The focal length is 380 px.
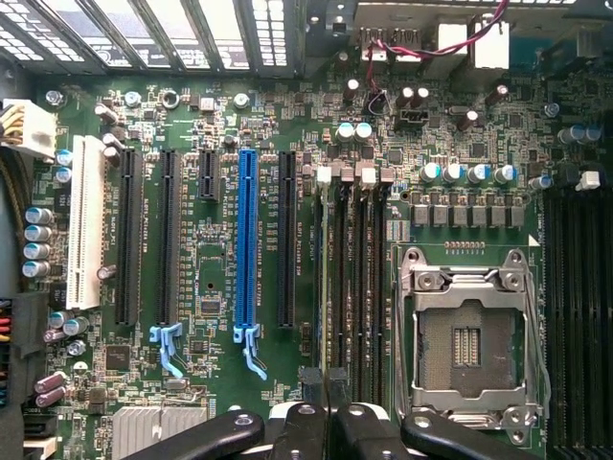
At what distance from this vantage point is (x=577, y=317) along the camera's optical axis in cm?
20.1

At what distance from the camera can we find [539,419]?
0.20 meters

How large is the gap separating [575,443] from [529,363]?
46 mm

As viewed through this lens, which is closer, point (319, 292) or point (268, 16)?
point (268, 16)

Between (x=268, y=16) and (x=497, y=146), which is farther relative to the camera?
(x=497, y=146)

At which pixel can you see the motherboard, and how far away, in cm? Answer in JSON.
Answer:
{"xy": [211, 144], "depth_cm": 20.3}

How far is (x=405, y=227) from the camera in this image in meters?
0.20

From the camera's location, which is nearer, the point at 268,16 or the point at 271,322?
the point at 268,16

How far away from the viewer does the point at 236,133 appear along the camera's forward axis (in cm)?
20.4

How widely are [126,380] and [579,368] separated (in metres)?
0.24

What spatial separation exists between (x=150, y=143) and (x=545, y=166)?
0.22 m

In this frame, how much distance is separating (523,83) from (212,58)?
171mm

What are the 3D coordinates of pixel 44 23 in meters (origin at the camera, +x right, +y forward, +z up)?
(-0.112, 0.160, 0.090)

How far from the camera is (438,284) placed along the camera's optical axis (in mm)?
197

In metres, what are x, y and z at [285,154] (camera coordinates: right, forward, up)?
(-0.010, 0.196, 0.041)

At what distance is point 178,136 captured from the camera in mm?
203

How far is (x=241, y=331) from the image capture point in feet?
0.62

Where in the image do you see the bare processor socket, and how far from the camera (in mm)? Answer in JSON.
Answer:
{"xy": [468, 335], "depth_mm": 200}

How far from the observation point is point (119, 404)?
195 mm
